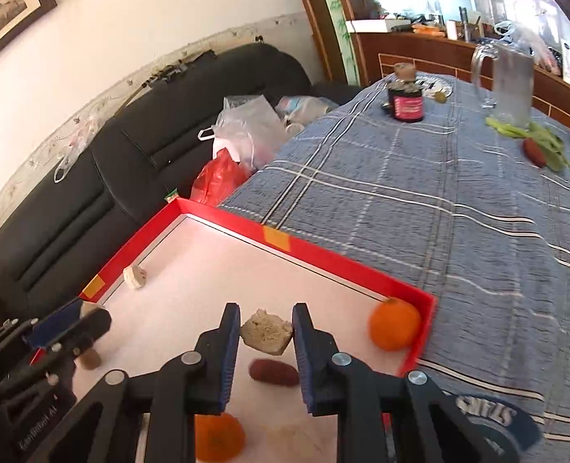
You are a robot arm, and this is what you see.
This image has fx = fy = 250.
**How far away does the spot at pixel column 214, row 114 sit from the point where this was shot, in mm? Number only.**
925

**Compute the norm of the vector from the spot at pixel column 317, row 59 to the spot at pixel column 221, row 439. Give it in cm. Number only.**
171.9

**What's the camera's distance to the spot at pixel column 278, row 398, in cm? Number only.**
13.0

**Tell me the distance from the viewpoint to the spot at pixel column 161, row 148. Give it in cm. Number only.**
85.0

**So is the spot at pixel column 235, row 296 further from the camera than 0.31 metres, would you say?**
no

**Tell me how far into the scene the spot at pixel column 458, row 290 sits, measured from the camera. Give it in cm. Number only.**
15.3

